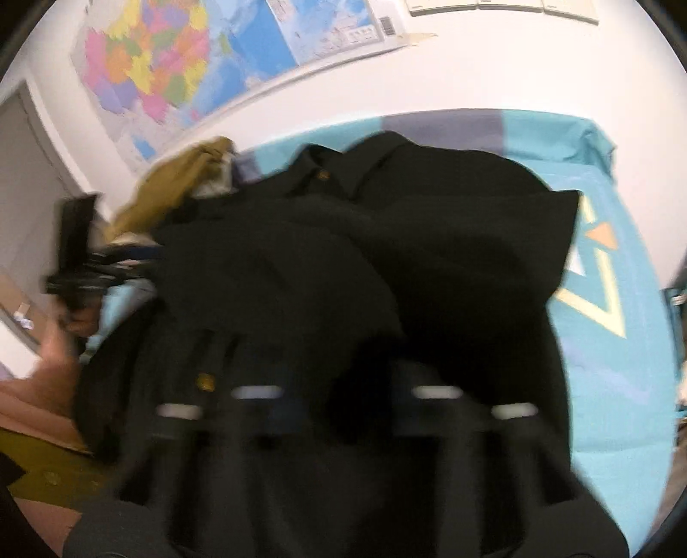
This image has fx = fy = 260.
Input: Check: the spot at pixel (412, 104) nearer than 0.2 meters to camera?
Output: no
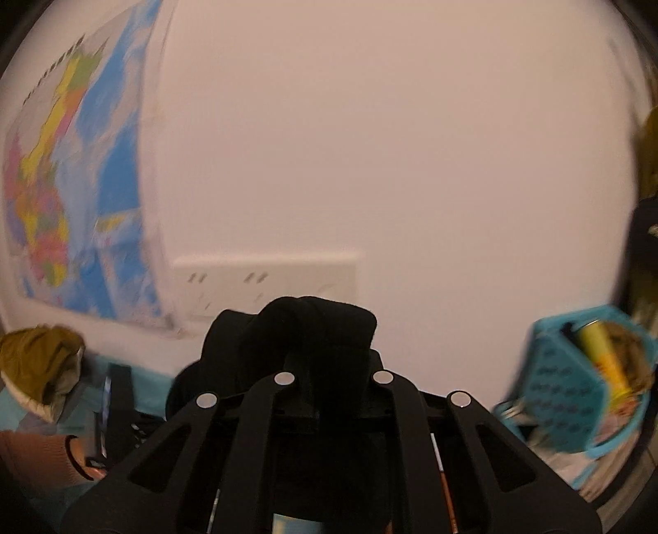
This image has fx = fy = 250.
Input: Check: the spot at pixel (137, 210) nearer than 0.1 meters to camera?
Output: no
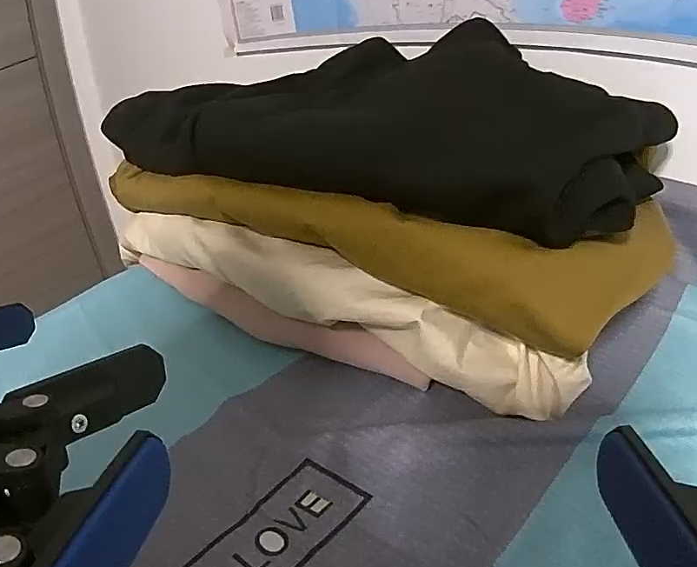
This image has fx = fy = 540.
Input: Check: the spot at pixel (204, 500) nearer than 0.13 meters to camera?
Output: no
